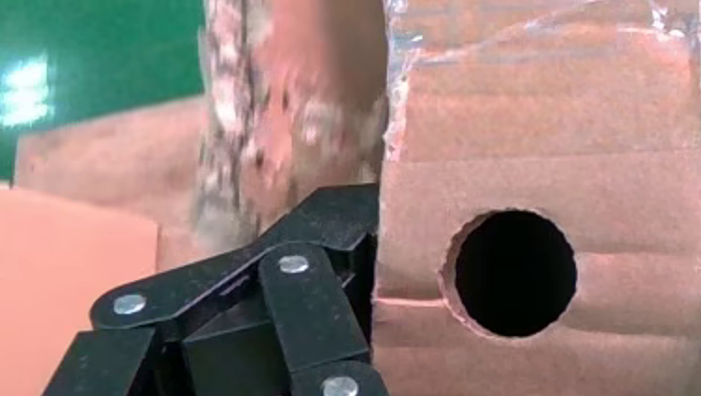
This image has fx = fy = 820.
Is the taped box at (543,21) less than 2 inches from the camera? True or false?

false

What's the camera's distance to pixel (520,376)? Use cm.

Somewhere near 11.9 centimetres.

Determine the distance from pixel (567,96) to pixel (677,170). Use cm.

approx 2.0 centimetres

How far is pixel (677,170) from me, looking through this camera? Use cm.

11.2 centimetres.

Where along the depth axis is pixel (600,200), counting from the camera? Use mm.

Around 115 millimetres.

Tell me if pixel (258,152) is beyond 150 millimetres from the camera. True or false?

true

